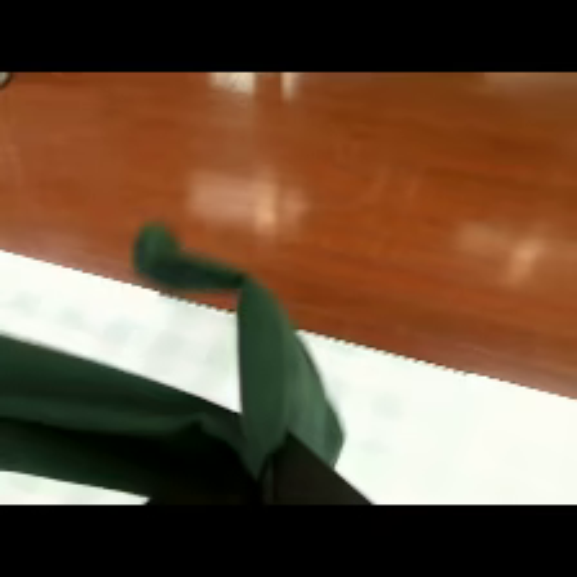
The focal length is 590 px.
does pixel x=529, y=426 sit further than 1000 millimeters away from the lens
No

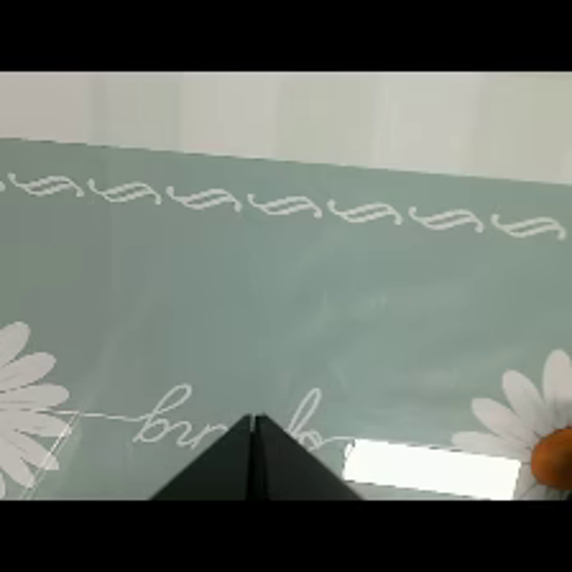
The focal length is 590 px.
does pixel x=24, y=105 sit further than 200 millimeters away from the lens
Yes

